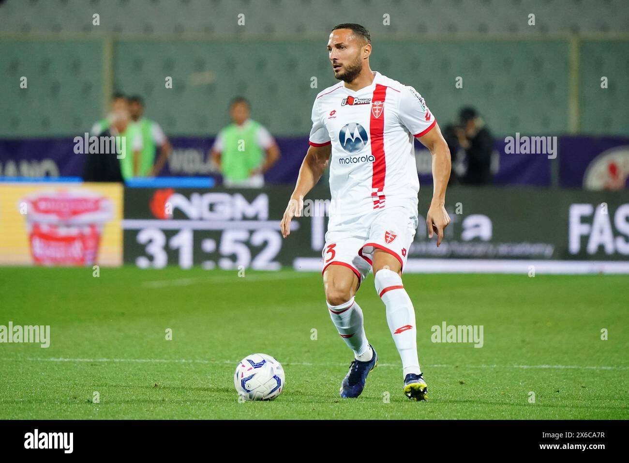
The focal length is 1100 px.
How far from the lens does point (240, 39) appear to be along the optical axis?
18.3 meters

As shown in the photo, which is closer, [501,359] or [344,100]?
[344,100]

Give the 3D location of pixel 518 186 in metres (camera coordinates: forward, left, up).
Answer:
(15.63, -2.90, 0.64)

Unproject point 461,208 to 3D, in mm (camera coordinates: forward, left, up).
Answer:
(13891, -1864, 297)

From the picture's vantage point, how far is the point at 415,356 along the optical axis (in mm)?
5867

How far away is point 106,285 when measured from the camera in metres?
12.4

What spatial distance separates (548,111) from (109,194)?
8.00 meters

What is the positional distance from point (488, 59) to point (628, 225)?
5.77 meters

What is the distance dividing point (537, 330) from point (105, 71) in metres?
11.5

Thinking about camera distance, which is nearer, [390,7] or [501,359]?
[501,359]

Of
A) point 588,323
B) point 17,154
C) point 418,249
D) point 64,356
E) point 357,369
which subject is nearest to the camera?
point 357,369

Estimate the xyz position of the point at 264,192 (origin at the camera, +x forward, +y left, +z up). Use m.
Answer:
(14.12, 0.64, 0.50)

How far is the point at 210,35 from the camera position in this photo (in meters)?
18.2

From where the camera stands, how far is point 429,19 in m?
19.0

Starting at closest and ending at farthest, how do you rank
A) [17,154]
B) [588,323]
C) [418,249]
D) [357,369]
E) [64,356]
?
[357,369], [64,356], [588,323], [418,249], [17,154]

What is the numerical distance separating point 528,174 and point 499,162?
1.50 ft

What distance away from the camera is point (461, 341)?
28.8 feet

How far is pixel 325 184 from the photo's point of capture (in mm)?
15320

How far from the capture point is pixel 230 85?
19.1 metres

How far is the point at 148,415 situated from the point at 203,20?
14.6m

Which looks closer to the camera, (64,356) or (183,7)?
(64,356)

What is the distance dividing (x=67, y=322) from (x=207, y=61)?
10.1 m
